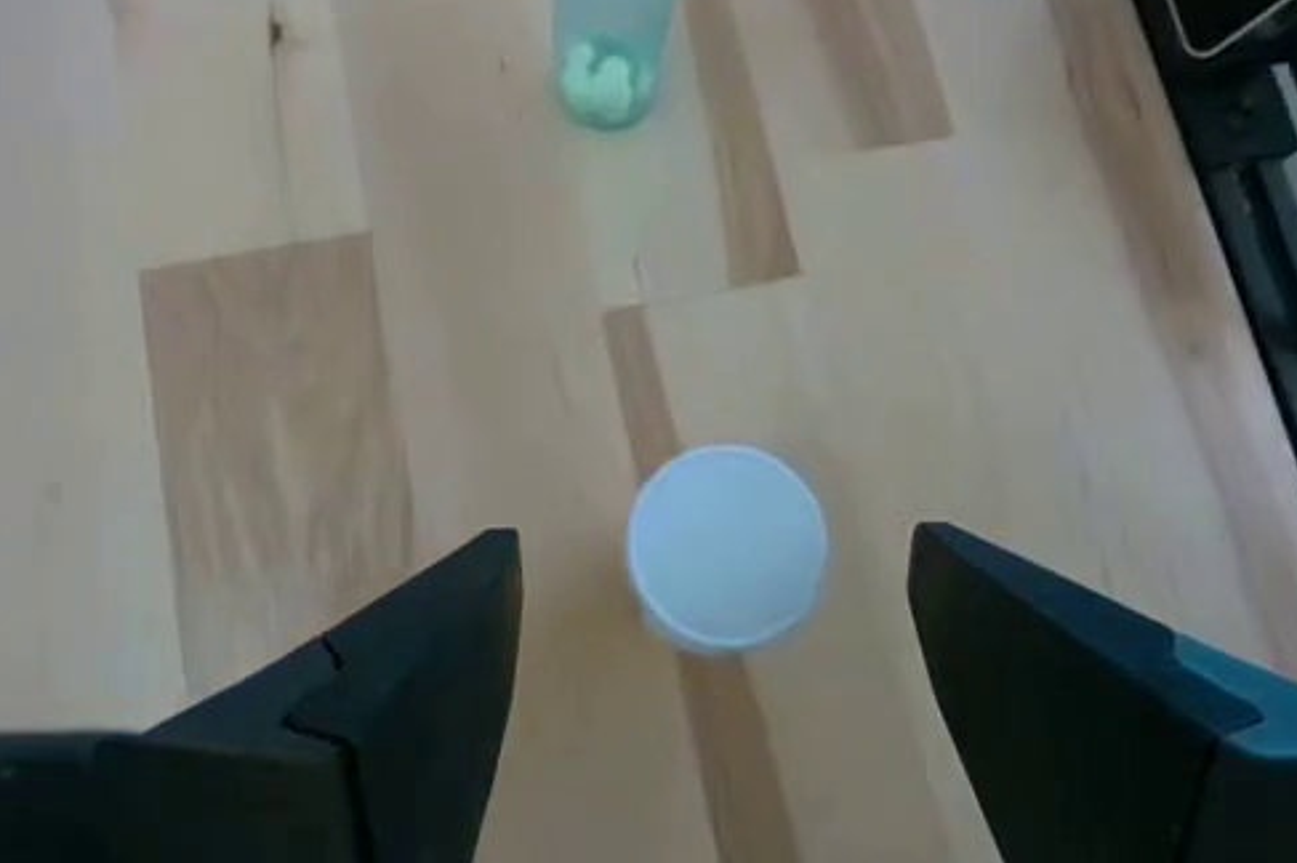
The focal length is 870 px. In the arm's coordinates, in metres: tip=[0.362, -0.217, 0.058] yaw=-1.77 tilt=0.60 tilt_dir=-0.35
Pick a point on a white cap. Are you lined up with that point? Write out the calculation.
White cap: pixel (725, 523)
Where the gripper would land if it went straight down: (712, 568)
Offset right in the picture ≈ 0.002 m
Offset up in the picture ≈ 0.006 m
Picture right, in the arm's axes = (cos(yaw), sin(yaw)) = (cos(-1.77), sin(-1.77)) = (-0.198, -0.980)
Picture up, in the arm's axes = (-sin(yaw), cos(yaw)) = (0.980, -0.198)
Move = offset right × picture right + offset up × picture up = 0.002 × (-0.198, -0.980) + 0.006 × (0.980, -0.198) = (0.005, -0.003) m
Goal = tip + move = (0.362, -0.217) + (0.005, -0.003) = (0.367, -0.220) m
Length of the move = √(0.005² + (-0.003)²) = 0.006 m
Lined up (within 0.02 m)? 0.006 < 0.02, so yes
